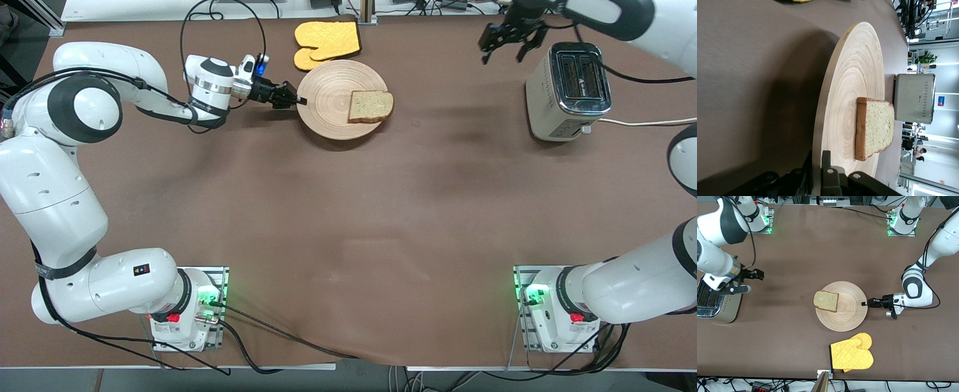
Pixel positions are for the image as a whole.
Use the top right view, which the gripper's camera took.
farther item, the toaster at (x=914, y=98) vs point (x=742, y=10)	toaster at (x=914, y=98)
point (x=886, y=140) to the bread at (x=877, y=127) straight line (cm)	7
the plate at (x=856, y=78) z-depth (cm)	27
